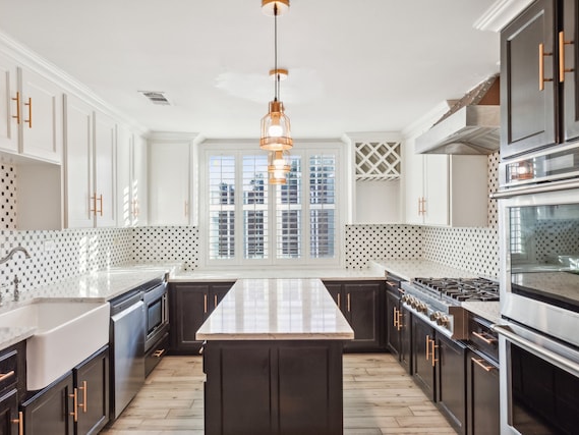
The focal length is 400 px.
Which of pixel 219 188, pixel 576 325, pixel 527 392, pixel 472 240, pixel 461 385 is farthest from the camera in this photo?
pixel 219 188

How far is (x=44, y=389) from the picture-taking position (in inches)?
81.2

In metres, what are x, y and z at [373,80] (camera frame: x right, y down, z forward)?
(0.62, -1.01, 3.02)

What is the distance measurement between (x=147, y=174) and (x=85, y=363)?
8.43 feet

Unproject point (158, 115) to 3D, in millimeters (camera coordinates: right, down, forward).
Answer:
(-1276, -989, 3890)

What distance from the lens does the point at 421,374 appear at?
3395 mm

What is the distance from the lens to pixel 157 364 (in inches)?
159

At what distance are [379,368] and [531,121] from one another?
297cm

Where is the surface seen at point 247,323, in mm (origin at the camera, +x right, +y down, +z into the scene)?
(-229, 578, 2208)

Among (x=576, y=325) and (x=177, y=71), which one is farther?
(x=177, y=71)

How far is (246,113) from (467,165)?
6.67 feet

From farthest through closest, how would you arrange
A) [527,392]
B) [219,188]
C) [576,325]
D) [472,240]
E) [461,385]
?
[219,188] > [472,240] > [461,385] > [527,392] > [576,325]

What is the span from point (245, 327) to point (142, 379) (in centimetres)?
190

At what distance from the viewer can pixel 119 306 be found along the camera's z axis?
299 centimetres

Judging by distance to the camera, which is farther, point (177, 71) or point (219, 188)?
point (219, 188)

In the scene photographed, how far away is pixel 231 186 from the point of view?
508 cm

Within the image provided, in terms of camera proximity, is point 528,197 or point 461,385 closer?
point 528,197

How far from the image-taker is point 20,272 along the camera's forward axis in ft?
9.35

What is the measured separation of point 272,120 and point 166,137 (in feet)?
9.58

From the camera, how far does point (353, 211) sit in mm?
4842

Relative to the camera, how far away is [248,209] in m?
5.09

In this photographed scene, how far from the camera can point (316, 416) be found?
2.17 meters

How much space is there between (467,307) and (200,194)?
3464 millimetres
